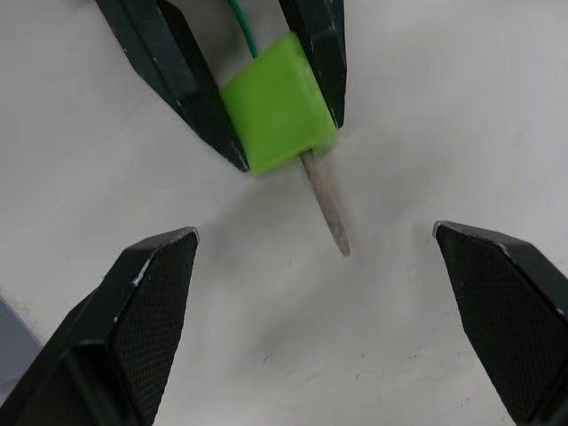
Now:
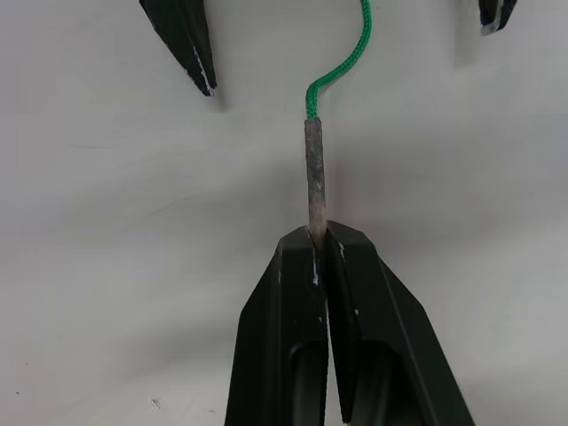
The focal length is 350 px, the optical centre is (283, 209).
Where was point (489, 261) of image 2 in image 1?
[404, 76]
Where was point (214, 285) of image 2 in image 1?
[189, 168]
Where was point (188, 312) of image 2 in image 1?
[175, 198]
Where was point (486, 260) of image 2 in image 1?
[402, 76]
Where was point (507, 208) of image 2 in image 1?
[403, 31]
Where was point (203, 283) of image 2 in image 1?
[180, 170]
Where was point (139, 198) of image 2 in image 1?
[102, 119]
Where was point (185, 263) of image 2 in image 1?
[159, 158]
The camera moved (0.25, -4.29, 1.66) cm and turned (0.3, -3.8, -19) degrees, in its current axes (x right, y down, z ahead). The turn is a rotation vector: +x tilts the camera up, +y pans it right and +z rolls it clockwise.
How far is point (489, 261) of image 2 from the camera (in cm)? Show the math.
Same point in image 1: (404, 76)
Lens distortion: small
Without the rotation = (404, 76) rotated by (-0.3, 3.8, 19) degrees = (468, 126)
Disparity in y = 126 - 261 = -135 px
Pixels from centre = 126 - 209 = -83 px
Depth = (focal length * move down - pixels from centre * move ahead) / disparity = (350 * (-4.29) - (-83) * 1.66) / (-135) = (-1501.5 - (-137.78)) / (-135) = -1363.72 / (-135) = 10.1 cm
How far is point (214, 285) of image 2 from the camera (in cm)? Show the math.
Same point in image 1: (189, 168)
Lens distortion: small
Without the rotation = (189, 168) rotated by (-0.3, 3.8, 19) degrees = (231, 146)
Disparity in y = 146 - 285 = -139 px
Pixels from centre = 146 - 209 = -63 px
Depth = (focal length * move down - pixels from centre * move ahead) / disparity = (350 * (-4.29) - (-63) * 1.66) / (-139) = (-1501.5 - (-104.58)) / (-139) = -1396.92 / (-139) = 10.0 cm
